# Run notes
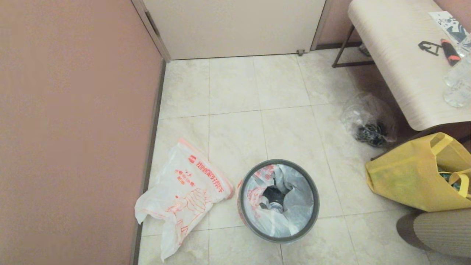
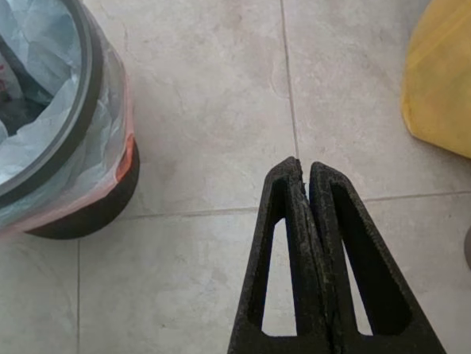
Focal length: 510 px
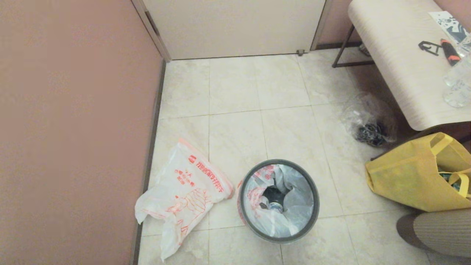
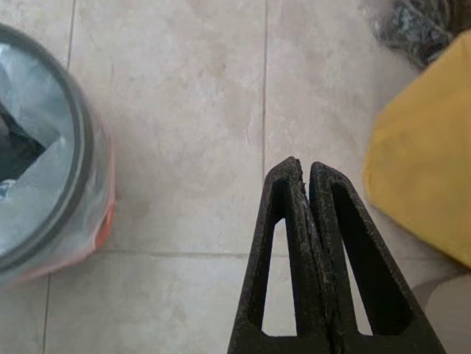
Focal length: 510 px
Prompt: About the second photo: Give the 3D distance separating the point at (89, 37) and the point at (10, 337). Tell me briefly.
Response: About 41.6cm, straight-line.

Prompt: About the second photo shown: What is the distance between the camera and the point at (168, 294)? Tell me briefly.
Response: It's about 67.7cm away.

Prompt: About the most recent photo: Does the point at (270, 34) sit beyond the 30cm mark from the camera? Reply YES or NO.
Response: YES

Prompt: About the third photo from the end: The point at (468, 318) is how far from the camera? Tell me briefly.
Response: I'd estimate 64.2cm.

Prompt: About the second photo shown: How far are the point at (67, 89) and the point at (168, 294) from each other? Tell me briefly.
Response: The distance is about 29.2cm.

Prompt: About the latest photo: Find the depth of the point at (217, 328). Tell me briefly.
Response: Roughly 73.6cm from the viewpoint.

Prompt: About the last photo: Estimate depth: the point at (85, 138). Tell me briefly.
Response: Around 51.1cm.

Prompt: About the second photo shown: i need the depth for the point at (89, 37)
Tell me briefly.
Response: Maybe 47.2cm.

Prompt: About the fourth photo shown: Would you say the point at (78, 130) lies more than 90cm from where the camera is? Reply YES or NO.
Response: NO

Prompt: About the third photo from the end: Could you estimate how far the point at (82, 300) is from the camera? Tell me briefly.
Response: It's 67.8cm away.

